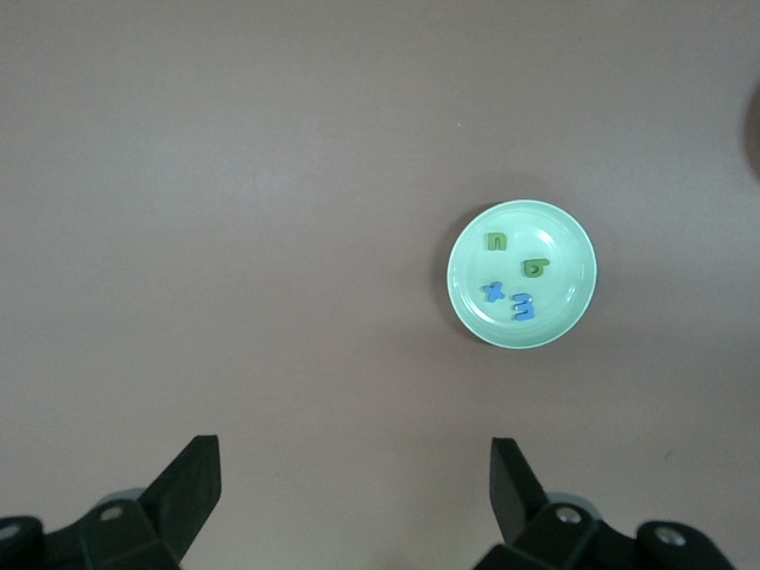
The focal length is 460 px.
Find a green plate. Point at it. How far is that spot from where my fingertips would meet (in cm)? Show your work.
Where the fingertips would meet: pixel (354, 464), depth ≈ 16.4 cm
Green plate: pixel (520, 278), depth ≈ 63.5 cm
Forward = object depth - fingertip depth = 63.5 - 16.4 = 47.1 cm
Right of the fingertips ≈ 19.9 cm
Down from the fingertips ≈ -7.8 cm
Distance = √(forward² + right² + down²) = √(47.1² + 19.9² + (-7.8)²) = 51.7 cm
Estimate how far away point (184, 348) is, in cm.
65.4
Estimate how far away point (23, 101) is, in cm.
60.2
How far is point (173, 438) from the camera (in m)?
0.67
